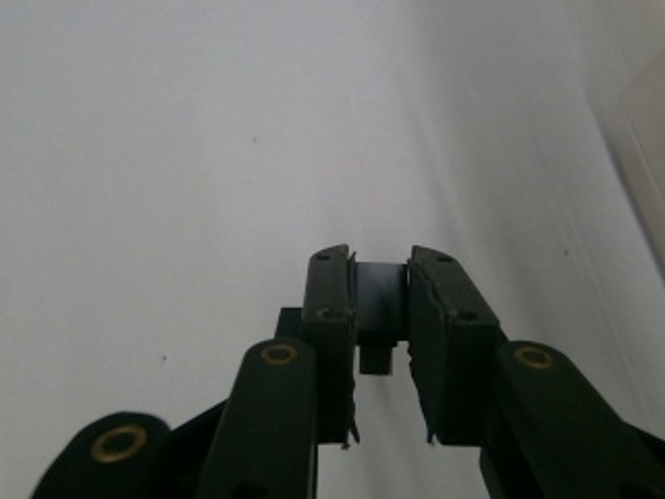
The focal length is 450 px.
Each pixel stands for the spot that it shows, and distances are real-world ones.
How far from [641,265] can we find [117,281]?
16.4 cm

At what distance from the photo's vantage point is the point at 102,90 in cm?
15.2

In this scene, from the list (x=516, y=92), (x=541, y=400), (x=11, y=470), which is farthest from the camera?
(x=516, y=92)

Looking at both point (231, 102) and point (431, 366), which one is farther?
point (231, 102)

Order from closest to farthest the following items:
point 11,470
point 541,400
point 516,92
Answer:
point 541,400
point 11,470
point 516,92

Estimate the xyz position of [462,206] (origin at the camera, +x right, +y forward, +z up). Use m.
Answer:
(0.042, 0.144, 0.014)

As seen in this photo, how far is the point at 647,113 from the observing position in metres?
0.15

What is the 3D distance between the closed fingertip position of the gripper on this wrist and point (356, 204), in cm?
3.8

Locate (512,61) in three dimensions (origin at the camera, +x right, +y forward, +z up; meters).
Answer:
(0.062, 0.155, 0.065)

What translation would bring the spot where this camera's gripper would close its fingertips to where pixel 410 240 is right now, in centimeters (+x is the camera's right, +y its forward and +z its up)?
(1.5, 3.0, 0.9)

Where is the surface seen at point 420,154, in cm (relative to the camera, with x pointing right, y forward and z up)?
(2.9, 14.8, 3.1)

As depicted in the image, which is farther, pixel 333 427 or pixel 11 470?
pixel 11 470

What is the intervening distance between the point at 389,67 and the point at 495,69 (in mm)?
36

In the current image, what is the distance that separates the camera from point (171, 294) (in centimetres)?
13.9

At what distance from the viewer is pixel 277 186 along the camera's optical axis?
0.478 feet

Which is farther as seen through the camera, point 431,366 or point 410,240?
point 410,240

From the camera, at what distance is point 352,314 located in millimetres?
77

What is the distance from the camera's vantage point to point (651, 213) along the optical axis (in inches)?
5.67

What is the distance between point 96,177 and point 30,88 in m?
0.04

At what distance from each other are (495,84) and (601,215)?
5.5 centimetres

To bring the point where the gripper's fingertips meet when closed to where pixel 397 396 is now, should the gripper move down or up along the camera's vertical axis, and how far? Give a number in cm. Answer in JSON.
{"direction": "down", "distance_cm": 3.7}

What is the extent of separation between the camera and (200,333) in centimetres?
13.7

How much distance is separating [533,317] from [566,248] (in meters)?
0.03

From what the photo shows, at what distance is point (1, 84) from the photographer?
0.15 m

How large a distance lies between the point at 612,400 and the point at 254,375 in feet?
0.39

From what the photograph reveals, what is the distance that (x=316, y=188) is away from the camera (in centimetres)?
14.6

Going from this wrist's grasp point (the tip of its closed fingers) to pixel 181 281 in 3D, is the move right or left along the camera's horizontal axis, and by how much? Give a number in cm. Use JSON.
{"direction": "left", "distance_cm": 5.6}
